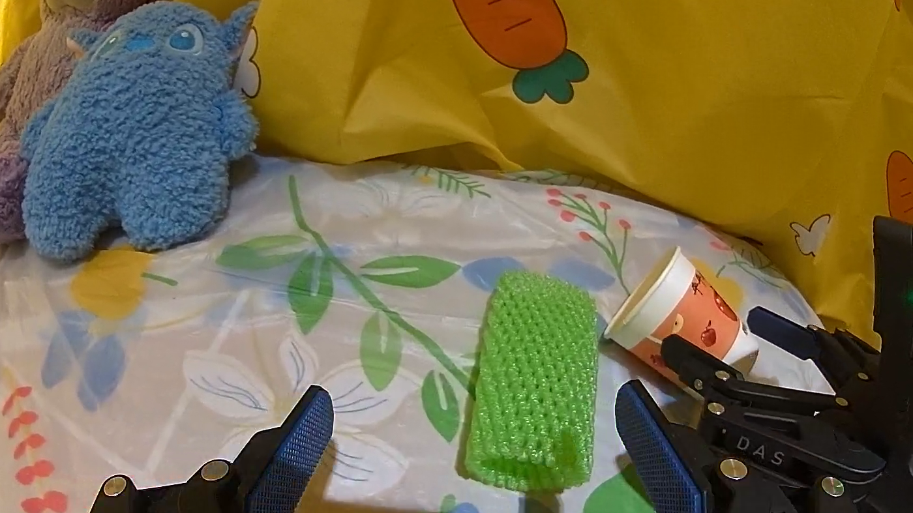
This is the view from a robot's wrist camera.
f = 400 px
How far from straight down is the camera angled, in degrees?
50

